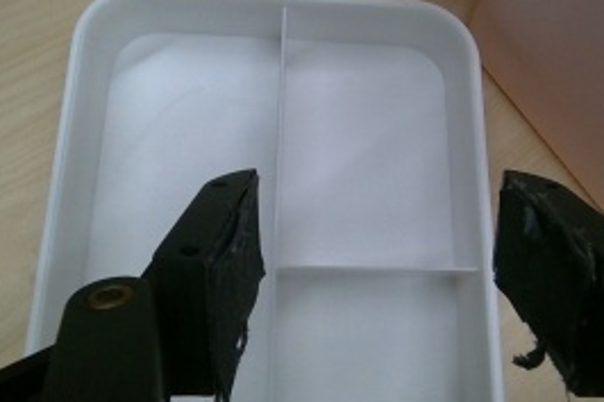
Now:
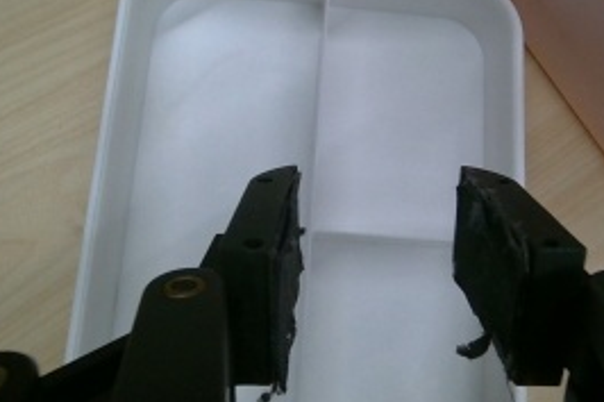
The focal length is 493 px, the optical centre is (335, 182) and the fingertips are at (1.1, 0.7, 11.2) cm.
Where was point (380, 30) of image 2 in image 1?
[340, 61]
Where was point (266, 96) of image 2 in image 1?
[227, 131]
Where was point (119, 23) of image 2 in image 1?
[71, 64]
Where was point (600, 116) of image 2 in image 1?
[562, 136]
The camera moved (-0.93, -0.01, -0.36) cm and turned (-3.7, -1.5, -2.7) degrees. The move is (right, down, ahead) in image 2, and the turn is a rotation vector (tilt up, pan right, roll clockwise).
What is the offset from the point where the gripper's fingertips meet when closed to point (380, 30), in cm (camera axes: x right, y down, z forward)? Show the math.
In image 1: (340, 61)
Lens distortion: small
With the camera's turn undone = (340, 61) rotated by (3.7, 1.5, 2.7) degrees = (360, 27)
Disparity in x = 360 − 380 = -20 px
Pixels from centre = 360 − 335 = 25 px
Depth = (focal length × move right − pixels from centre × move ahead) / disparity = (493 × (-0.93) − 25 × (-0.36)) / (-20) = (-458.49 − (-9)) / (-20) = -449.49 / (-20) = 22.5 cm
Right of the camera = (x − centre x) × depth / focal length = (380 − 335) × 22.5 / 493 = 2.1 cm
Down from the camera = (y − centre y) × depth / focal length = (30 − 182) × 22.5 / 493 = -6.9 cm
From the fingertips = (right, down, depth) − fingertips = (2.1, -6.9, 22.5) − (1.1, 0.7, 11.2) = (1.0, -7.6, 11.3) cm
Would the fingertips close on that exact spot? no
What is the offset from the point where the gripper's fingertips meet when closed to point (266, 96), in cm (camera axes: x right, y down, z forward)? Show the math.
In image 1: (227, 131)
Lens distortion: small
With the camera's turn undone = (227, 131) rotated by (3.7, 1.5, 2.7) degrees = (243, 94)
Disparity in x = 243 − 266 = -23 px
Pixels from centre = 243 − 335 = -92 px
Depth = (focal length × move right − pixels from centre × move ahead) / disparity = (493 × (-0.93) − (-92) × (-0.36)) / (-23) = (-458.49 − 33.12) / (-23) = -491.61 / (-23) = 21.4 cm
Right of the camera = (x − centre x) × depth / focal length = (266 − 335) × 21.4 / 493 = -3.0 cm
Down from the camera = (y − centre y) × depth / focal length = (96 − 182) × 21.4 / 493 = -3.7 cm
From the fingertips = (right, down, depth) − fingertips = (-3.0, -3.7, 21.4) − (1.1, 0.7, 11.2) = (-4.1, -4.4, 10.2) cm
Would the fingertips close on that exact spot? no
